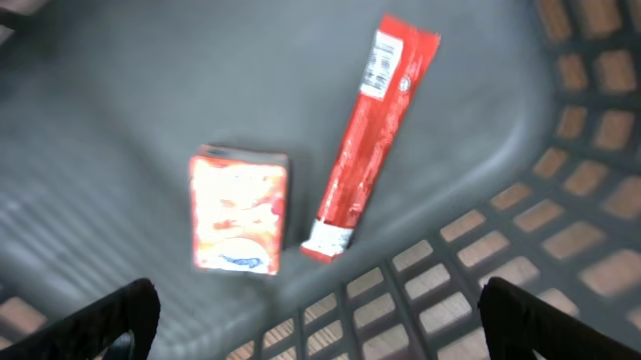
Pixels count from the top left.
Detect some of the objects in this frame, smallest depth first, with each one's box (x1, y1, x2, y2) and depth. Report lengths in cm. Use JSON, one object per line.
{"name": "red stick packet", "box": [301, 15, 440, 262], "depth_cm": 18.2}
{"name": "red stick packet", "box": [190, 145, 288, 275], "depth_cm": 18.7}

